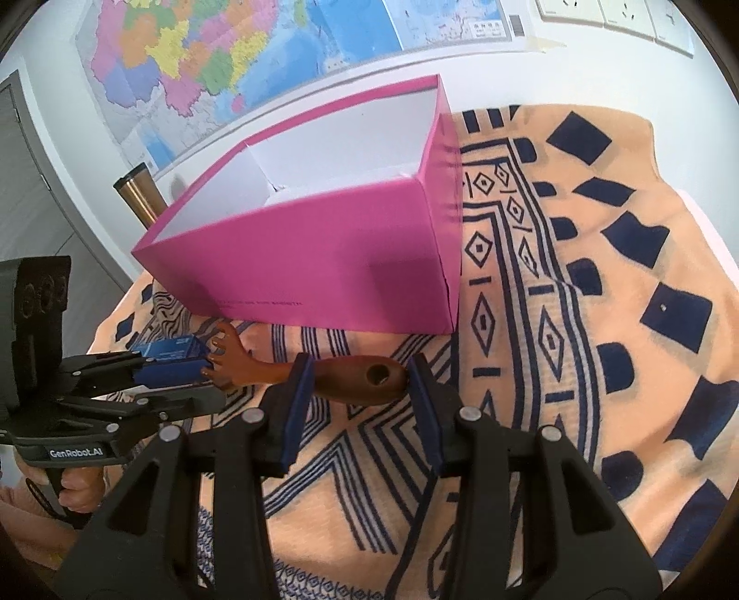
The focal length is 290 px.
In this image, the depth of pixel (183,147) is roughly 18.3 inches.
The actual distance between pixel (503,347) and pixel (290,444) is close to 4.9 inches.
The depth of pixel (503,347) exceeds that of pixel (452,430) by 2.9 inches.
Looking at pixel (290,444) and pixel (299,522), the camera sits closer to pixel (290,444).
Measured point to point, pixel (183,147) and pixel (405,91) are 18.9 inches apart.
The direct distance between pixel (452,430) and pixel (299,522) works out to 4.4 inches.
